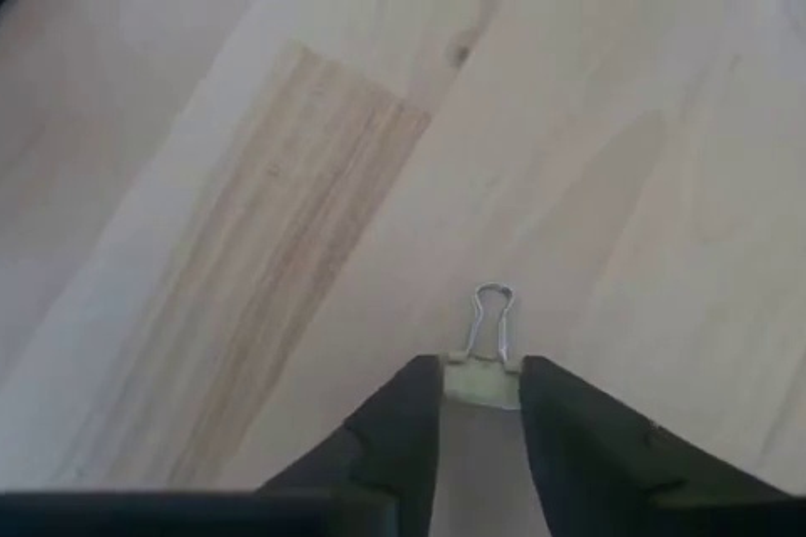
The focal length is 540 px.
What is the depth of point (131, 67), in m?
0.104
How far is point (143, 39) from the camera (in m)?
0.104
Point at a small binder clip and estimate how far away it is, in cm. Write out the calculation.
Position in the image: (476, 385)
Endpoints: (481, 284), (481, 405)
Span in pixels = 405 − 284 = 121 px
Actual span ≈ 2.3 cm
Depth = focal length × actual span ÷ span in pixels = 540 × 2.3 ÷ 121 = 10.3 cm
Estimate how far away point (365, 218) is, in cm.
10.3
